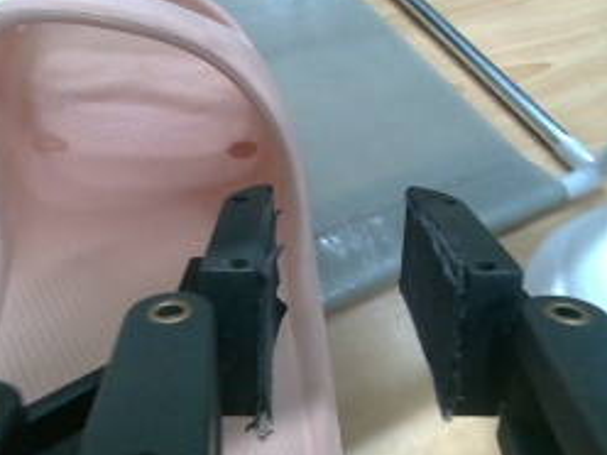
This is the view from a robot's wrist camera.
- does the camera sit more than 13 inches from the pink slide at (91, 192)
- No.
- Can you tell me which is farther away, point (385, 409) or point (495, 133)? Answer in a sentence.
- My answer is point (495, 133).
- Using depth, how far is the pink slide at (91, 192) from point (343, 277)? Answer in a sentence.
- I'd say 3.6 inches.
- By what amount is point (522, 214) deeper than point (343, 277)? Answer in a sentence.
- The gap is 1.4 inches.
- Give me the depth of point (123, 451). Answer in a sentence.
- I'd say 2.0 inches.
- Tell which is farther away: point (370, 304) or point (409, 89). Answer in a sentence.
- That's point (409, 89).
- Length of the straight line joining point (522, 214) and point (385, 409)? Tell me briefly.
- Best guess: 4.2 inches.
